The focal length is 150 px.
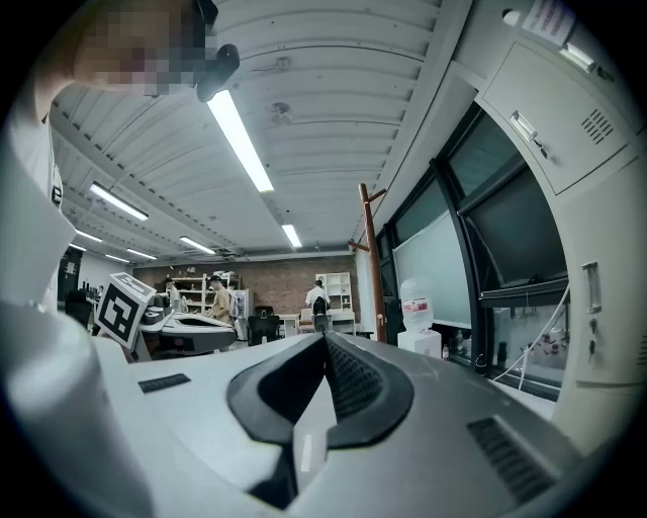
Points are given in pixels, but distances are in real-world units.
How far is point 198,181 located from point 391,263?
361.5cm

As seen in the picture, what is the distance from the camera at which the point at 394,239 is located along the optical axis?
2909 millimetres

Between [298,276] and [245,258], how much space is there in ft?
6.214

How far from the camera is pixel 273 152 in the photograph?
5.193 feet

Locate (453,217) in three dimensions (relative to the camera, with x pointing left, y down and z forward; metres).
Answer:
(-1.231, -0.393, 1.199)

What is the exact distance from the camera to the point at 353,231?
410.9cm

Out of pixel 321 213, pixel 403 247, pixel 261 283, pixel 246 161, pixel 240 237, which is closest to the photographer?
pixel 246 161

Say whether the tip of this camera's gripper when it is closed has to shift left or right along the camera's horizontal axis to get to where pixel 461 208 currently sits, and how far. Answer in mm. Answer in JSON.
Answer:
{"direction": "right", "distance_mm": 1259}

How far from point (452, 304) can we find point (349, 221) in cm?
268.8

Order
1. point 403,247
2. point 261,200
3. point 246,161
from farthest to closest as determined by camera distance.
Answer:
point 403,247 → point 261,200 → point 246,161

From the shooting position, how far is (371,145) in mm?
1575

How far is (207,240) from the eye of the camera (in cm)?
360.5

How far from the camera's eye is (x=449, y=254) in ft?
4.750

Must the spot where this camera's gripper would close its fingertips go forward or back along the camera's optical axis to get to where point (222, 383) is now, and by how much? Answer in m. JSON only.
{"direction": "back", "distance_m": 0.061}

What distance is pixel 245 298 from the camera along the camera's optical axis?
3824 millimetres

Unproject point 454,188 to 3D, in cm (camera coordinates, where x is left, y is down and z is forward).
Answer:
(-134.6, -72.3, 124.1)

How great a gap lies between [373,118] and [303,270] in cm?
425.8

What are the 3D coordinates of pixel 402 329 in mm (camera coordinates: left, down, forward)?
(-1106, 1029, 1945)

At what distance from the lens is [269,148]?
1.520 meters

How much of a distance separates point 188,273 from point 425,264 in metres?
6.850

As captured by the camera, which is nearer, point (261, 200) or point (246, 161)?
point (246, 161)

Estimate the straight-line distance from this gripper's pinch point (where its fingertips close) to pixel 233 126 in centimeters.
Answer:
156.6

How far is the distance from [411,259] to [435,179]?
4.026 ft

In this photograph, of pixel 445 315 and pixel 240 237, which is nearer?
pixel 445 315

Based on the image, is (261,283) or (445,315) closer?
(445,315)

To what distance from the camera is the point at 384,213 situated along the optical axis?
2.692 metres

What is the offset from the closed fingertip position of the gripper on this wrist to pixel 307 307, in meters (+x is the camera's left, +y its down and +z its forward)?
(0.551, 1.485, 4.505)
